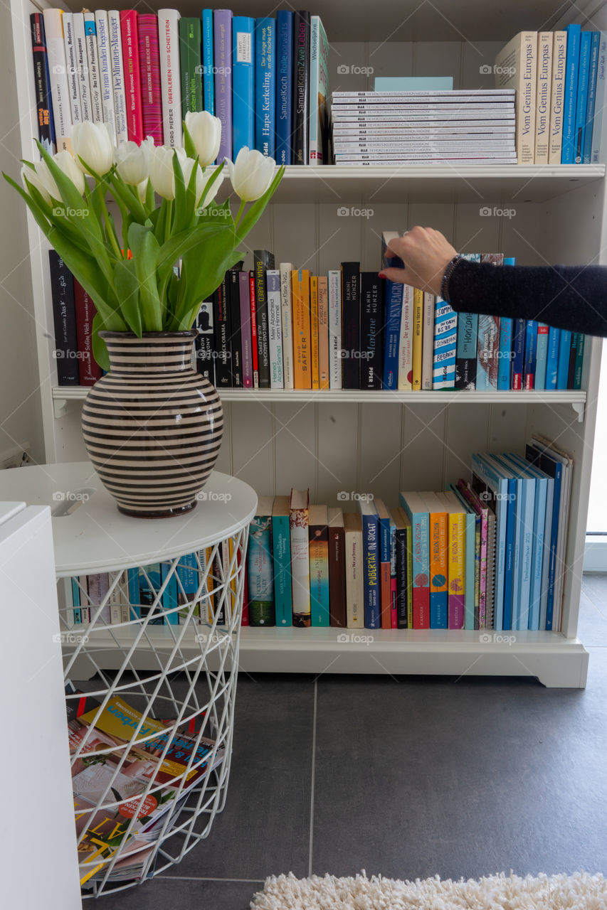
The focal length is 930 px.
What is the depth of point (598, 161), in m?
1.346
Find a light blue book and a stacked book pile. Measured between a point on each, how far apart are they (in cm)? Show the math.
Light blue book: at (539, 542), depth ≈ 147.0 cm
Stacked book pile: at (424, 126), depth ≈ 134.4 cm
Gap in the image plane ≈ 64.8 cm
Depth gap = 147.0 - 134.4 = 12.6 cm
Total distance = √(gap in the image plane² + depth gap²) = √(64.8² + 12.6²) = 66.0 cm
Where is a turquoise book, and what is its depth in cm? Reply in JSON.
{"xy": [282, 561], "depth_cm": 149.9}
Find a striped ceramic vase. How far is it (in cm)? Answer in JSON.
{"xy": [153, 424], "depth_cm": 107.6}
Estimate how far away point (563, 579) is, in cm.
147.3
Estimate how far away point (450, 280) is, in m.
1.202
